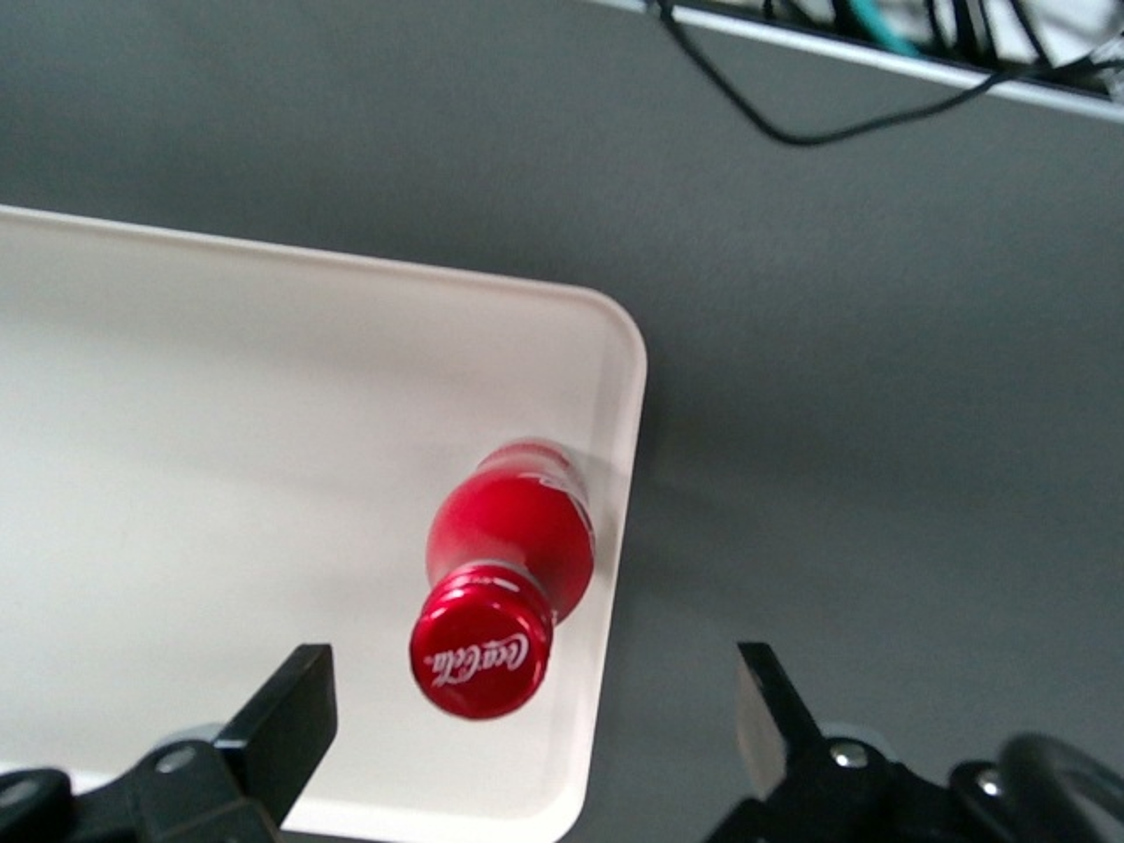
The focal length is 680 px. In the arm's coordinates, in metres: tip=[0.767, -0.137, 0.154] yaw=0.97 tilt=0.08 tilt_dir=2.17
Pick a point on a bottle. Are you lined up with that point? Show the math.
Bottle: pixel (489, 578)
Going straight down, the gripper lands at: (527, 654)
Error right in the picture ≈ -0.008 m
Error up in the picture ≈ 0.019 m
Picture right, in the arm's axes = (cos(yaw), sin(yaw)) = (cos(0.97), sin(0.97)) = (0.565, 0.825)
Picture up, in the arm's axes = (-sin(yaw), cos(yaw)) = (-0.825, 0.565)
Move = error right × picture right + error up × picture up = -0.008 × (0.565, 0.825) + 0.019 × (-0.825, 0.565) = (-0.020, 0.004) m
Target = tip + move = (0.767, -0.137) + (-0.020, 0.004) = (0.747, -0.133) m
Distance to move = √((-0.020)² + 0.004²) = 0.02040 m
Lined up (within 0.02 m)? 0.02040 ≥ 0.02, so no
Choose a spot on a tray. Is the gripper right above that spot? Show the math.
Tray: pixel (243, 422)
Going straight down, the gripper lands at: (527, 654)
Error right in the picture ≈ -0.130 m
Error up in the picture ≈ 0.048 m
Picture right, in the arm's axes = (cos(yaw), sin(yaw)) = (cos(0.97), sin(0.97)) = (0.565, 0.825)
Picture up, in the arm's axes = (-sin(yaw), cos(yaw)) = (-0.825, 0.565)
Move = error right × picture right + error up × picture up = -0.130 × (0.565, 0.825) + 0.048 × (-0.825, 0.565) = (-0.113, -0.080) m
Target = tip + move = (0.767, -0.137) + (-0.113, -0.080) = (0.654, -0.217) m
Distance to move = √((-0.113)² + (-0.080)²) = 0.138 m
Lined up (within 0.02 m)? 0.138 ≥ 0.02, so no
